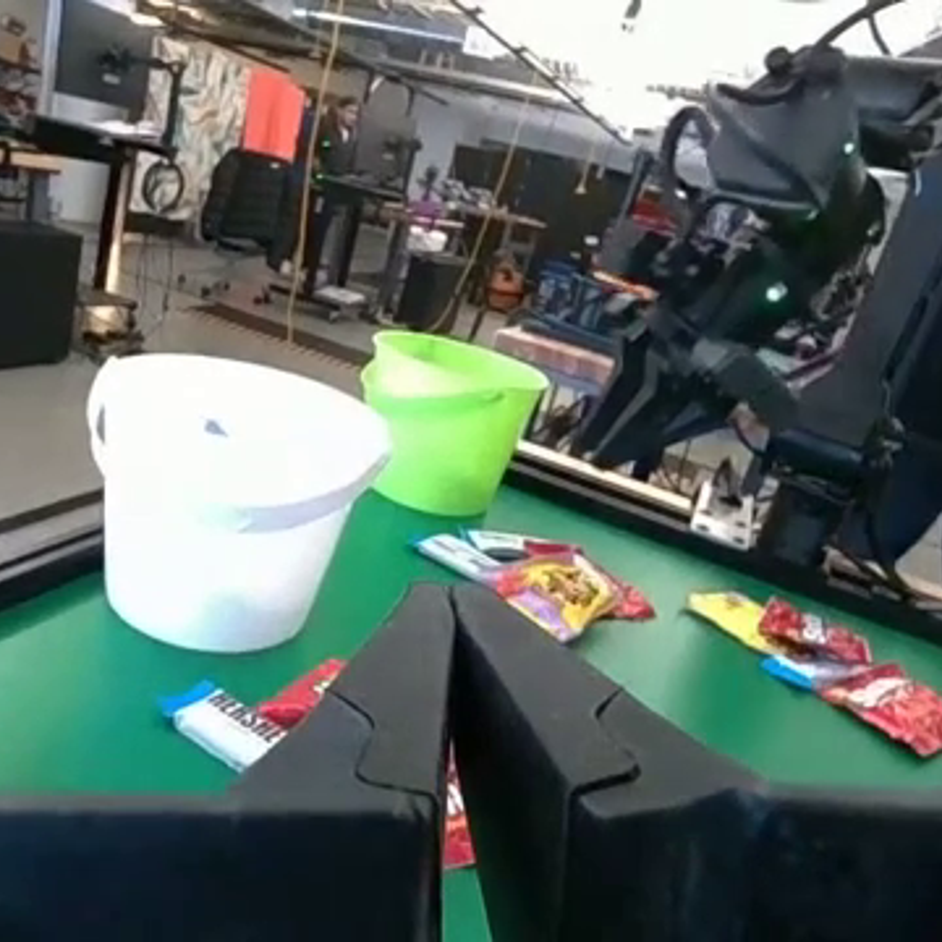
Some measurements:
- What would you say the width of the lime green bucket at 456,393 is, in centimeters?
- Approximately 12.6 cm.
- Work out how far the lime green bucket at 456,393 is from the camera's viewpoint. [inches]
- It's about 25.0 in away.
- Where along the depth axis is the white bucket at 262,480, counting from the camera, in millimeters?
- The depth is 378 mm.
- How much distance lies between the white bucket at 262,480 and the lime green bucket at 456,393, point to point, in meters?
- 0.288 m or so.
